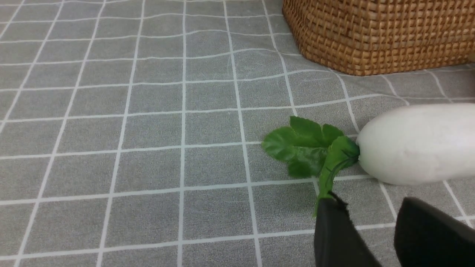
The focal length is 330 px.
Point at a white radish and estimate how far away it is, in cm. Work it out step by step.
Pixel: (416, 141)
Edges: (415, 105), (417, 184)
Size in the image = √((417 − 415)² + (184 − 105)²) = 79 px
Physical size ≈ 5.4 cm
Depth = focal length × physical size ÷ size in the image = 330 × 5.4 ÷ 79 = 22.6 cm
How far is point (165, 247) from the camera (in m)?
0.213
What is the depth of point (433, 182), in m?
0.226
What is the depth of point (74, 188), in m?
0.242
